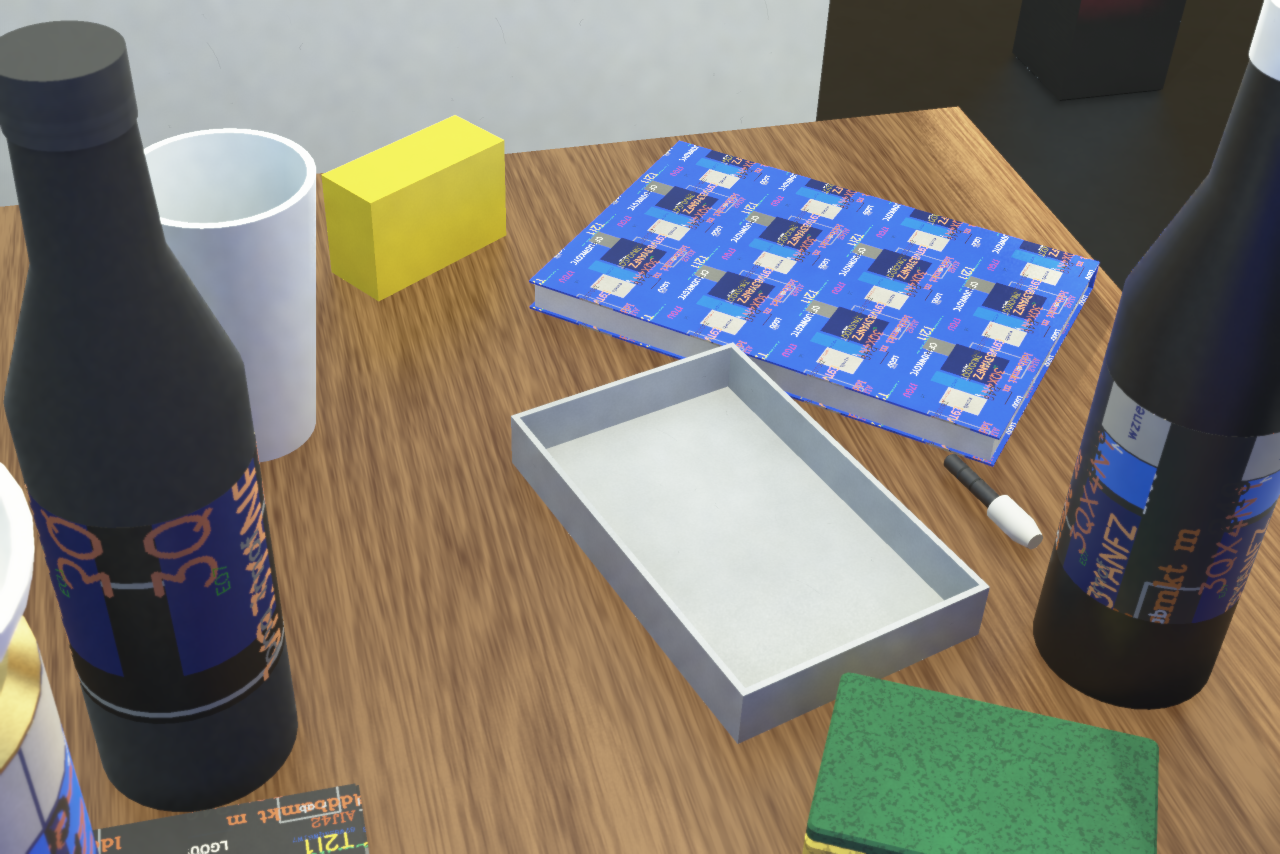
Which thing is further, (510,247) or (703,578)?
(510,247)

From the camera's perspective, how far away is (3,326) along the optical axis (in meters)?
0.662

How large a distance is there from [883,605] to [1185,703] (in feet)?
0.336

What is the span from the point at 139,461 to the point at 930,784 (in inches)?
9.29

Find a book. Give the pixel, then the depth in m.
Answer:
(826, 295), 0.675 m

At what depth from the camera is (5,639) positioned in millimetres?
225

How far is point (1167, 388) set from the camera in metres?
0.448

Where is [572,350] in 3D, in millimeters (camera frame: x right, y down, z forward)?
(-28, -32, 663)

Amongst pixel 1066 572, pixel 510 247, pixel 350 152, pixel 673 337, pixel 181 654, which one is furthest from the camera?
pixel 350 152

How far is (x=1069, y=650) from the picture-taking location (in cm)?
52.1

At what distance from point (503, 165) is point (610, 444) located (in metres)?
0.162

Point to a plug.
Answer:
(997, 505)

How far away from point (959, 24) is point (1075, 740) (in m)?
2.447

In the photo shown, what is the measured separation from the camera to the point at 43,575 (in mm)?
551

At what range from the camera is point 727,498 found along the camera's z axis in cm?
59.0

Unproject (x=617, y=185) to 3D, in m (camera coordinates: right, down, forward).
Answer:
(-0.011, -0.116, 0.767)

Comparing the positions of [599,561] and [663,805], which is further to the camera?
[599,561]

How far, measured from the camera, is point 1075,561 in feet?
1.657

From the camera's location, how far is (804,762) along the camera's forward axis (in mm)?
499
